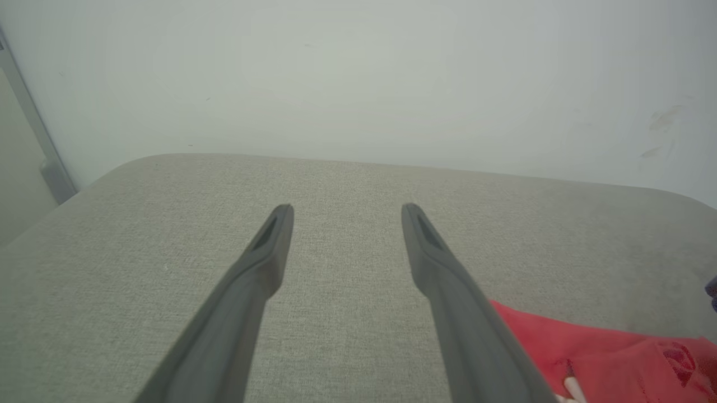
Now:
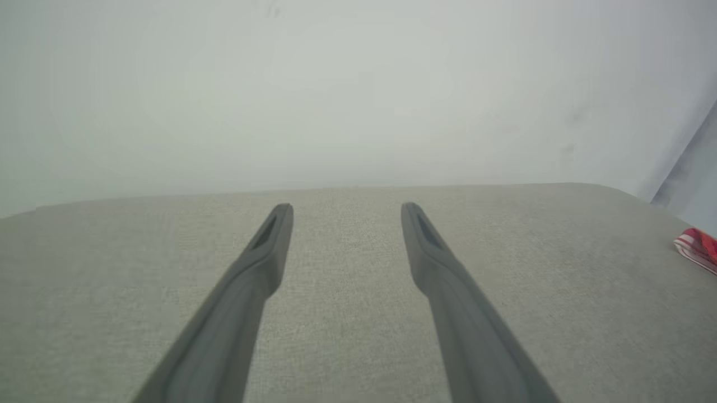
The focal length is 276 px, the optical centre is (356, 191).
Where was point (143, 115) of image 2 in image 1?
[246, 84]
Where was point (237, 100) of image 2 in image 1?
[326, 76]
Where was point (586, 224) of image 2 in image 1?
[660, 226]
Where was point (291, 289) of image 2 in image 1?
[381, 239]
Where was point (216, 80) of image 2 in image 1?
[311, 56]
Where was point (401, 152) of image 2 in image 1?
[471, 138]
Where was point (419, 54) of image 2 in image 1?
[504, 41]
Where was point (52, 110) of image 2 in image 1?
[172, 73]
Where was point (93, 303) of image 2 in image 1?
[228, 228]
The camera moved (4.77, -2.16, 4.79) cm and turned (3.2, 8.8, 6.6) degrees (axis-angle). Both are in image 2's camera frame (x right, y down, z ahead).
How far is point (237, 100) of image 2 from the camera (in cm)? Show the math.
Same point in image 1: (326, 76)
Lens distortion: small
Without the rotation = (326, 76) rotated by (-3.2, -8.8, -6.6) degrees = (271, 97)
Disparity in x = 271 - 237 = 34 px
Pixels from centre = 271 - 356 = -85 px
Depth = (focal length × move right - pixels from centre × move ahead) / disparity = (276 × 4.77 - (-85) × 4.79) / 34 = (1316.52 - (-407.15)) / 34 = 1723.67 / 34 = 50.7 cm
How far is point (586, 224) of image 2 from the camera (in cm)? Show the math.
Same point in image 1: (660, 226)
Lens distortion: too large to triangulate
Estimated depth ≈ 39.3 cm
